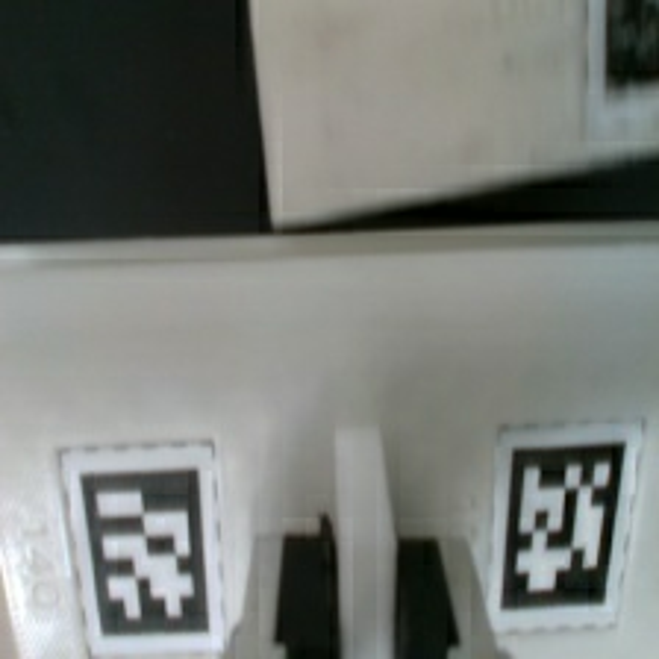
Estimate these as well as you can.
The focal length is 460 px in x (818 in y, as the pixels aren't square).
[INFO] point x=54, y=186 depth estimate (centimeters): 14.7
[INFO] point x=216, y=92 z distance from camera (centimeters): 13.5
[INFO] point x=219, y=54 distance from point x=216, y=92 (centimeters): 0.6
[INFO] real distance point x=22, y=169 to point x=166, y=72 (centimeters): 5.3
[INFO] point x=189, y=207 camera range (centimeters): 14.2
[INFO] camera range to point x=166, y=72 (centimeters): 13.6
